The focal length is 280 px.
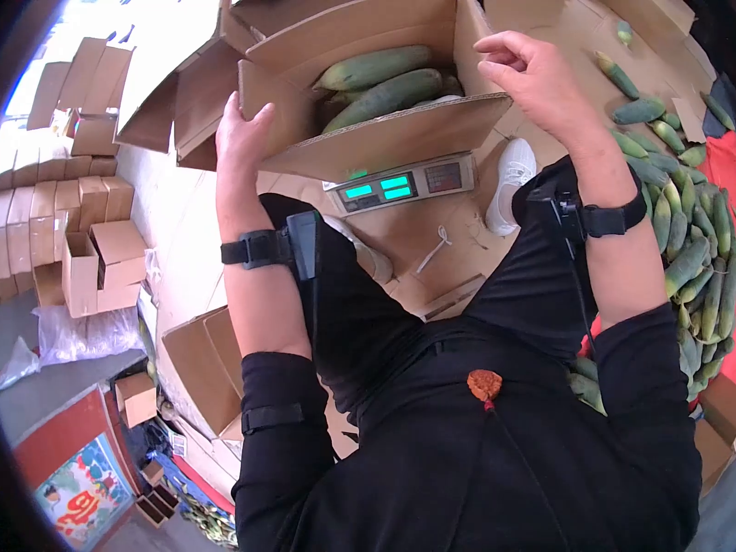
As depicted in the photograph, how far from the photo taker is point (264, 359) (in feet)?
0.876

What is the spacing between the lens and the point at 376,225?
0.698 meters

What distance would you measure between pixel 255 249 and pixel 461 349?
259mm

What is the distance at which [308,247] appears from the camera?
0.288m

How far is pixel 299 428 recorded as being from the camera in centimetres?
21.2

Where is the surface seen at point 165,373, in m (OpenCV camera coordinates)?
(-1.185, 0.545, 1.255)

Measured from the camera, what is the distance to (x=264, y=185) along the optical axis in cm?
72.0

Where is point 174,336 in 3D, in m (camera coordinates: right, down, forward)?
(-0.520, 0.155, 0.613)

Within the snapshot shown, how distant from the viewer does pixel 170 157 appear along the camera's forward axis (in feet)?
3.081

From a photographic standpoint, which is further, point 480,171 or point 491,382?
point 480,171

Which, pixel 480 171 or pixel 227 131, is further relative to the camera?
pixel 480 171

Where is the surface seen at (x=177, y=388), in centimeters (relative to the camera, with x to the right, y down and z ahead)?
(-111.0, 62.4, 125.7)

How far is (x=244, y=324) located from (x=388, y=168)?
1.443 ft

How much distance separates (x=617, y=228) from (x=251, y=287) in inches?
12.83

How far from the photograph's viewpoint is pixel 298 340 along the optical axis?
289mm

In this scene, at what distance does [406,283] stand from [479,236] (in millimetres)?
217

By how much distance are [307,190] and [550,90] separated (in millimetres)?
670

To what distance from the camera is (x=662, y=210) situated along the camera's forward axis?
1.378 feet

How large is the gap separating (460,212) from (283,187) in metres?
0.470

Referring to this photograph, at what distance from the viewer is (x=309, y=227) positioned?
28.5cm
